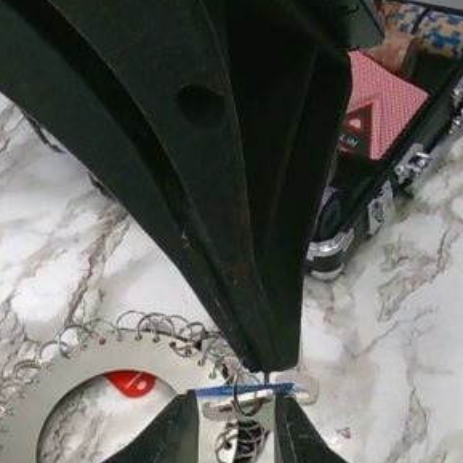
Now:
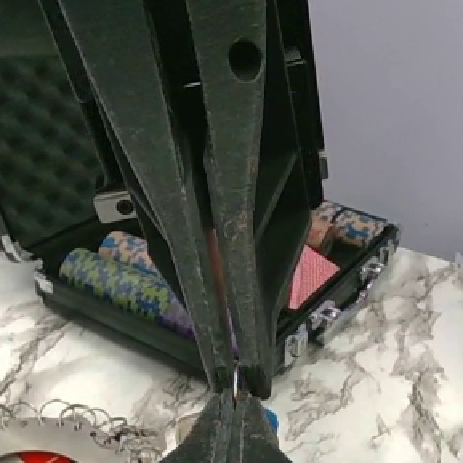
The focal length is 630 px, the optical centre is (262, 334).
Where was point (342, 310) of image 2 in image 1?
[432, 150]
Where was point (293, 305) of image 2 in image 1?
[375, 154]
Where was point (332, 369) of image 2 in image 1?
[426, 225]
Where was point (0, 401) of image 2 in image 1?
[77, 315]
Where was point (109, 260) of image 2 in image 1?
hidden
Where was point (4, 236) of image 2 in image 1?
[43, 127]
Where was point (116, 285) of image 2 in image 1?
hidden
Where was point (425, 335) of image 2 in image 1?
out of view
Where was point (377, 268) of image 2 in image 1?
out of view
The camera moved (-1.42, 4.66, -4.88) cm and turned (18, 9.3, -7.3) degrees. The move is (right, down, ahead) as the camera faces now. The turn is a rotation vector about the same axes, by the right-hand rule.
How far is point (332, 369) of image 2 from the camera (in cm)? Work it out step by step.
Same point in image 1: (426, 225)
Lens distortion: small
Corrected for the turn = (426, 225) rotated by (-18, -9.3, 7.3) degrees = (319, 440)
Disparity in y = 440 - 369 = 71 px
Pixels from centre = 440 - 334 = 106 px
Depth = (focal length * move down - pixels from centre * move ahead) / disparity = (630 * 4.66 - 106 * (-4.88)) / 71 = (2935.8 - (-517.28)) / 71 = 3453.08 / 71 = 48.6 cm
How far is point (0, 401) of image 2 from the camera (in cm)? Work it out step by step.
Same point in image 1: (77, 315)
Lens distortion: small
Corrected for the turn = (77, 315) rotated by (-18, -9.3, 7.3) degrees = (-59, 490)
Disparity in y = 490 - 401 = 89 px
Pixels from centre = 490 - 334 = 156 px
Depth = (focal length * move down - pixels from centre * move ahead) / disparity = (630 * 4.66 - 156 * (-4.88)) / 89 = (2935.8 - (-761.28)) / 89 = 3697.08 / 89 = 41.5 cm
